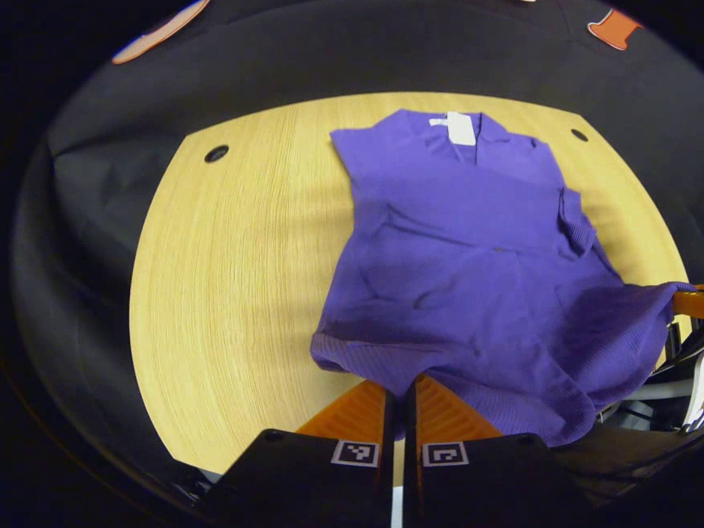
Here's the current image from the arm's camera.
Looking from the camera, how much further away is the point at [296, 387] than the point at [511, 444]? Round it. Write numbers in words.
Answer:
twenty centimetres
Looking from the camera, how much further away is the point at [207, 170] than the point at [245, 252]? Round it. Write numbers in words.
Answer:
nine centimetres
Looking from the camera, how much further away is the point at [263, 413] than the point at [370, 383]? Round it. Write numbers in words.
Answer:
twelve centimetres
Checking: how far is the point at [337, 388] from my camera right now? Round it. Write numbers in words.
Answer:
twenty-five centimetres
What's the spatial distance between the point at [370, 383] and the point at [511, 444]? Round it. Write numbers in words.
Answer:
eight centimetres
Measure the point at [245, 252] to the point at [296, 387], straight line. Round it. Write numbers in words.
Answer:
twenty-one centimetres
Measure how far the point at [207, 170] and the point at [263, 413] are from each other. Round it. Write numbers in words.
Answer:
forty-eight centimetres
